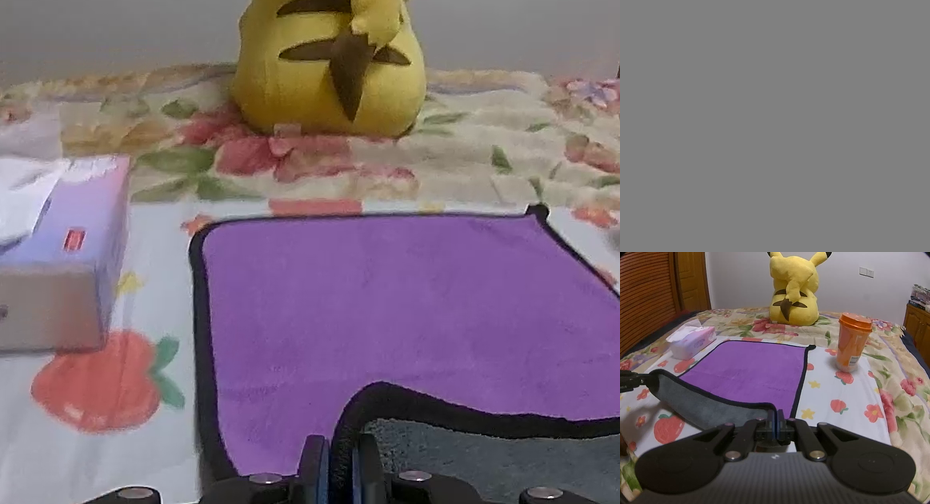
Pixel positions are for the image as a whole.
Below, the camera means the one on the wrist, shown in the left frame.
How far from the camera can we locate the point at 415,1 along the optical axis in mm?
1668

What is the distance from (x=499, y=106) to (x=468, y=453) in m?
0.823

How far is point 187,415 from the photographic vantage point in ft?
0.901

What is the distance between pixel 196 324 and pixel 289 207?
0.573 ft

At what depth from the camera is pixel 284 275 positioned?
0.387 meters

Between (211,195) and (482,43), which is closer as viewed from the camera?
(211,195)

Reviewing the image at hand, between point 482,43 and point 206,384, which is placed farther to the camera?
point 482,43

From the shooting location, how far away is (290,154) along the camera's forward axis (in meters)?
0.643

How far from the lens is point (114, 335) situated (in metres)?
0.327

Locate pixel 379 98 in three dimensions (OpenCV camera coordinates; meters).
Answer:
(0.078, -0.180, 0.678)

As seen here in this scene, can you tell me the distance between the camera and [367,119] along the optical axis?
68.8 cm

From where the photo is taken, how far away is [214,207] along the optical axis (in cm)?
48.1

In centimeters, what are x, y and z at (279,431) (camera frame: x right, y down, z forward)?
(-1.5, 8.2, 26.6)

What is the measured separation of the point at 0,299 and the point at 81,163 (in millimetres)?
137

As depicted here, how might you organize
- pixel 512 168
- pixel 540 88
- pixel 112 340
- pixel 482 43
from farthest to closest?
pixel 482 43, pixel 540 88, pixel 512 168, pixel 112 340

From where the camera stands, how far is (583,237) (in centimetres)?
49.4

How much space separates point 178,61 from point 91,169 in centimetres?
135.4

